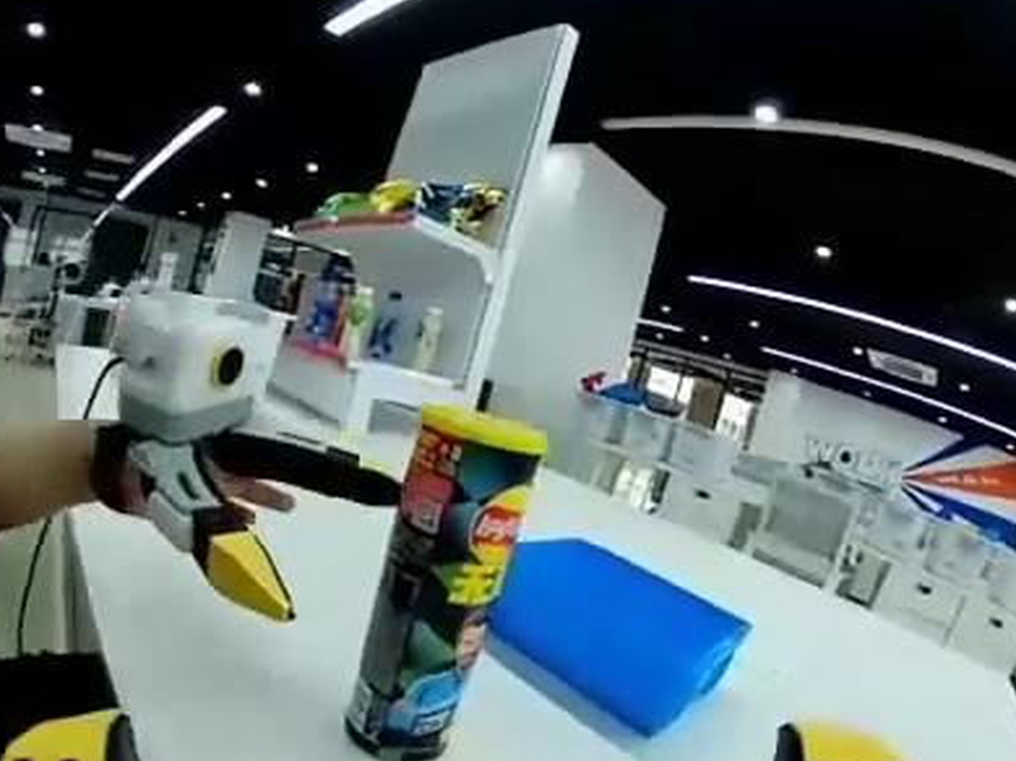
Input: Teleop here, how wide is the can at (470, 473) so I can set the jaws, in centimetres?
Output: About 5.7 centimetres, judging by the image.
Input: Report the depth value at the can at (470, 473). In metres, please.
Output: The can at (470, 473) sits about 0.253 metres away.
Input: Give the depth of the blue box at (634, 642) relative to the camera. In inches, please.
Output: 15.4 inches or so.
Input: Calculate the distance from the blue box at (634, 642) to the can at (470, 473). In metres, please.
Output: ~0.232 metres
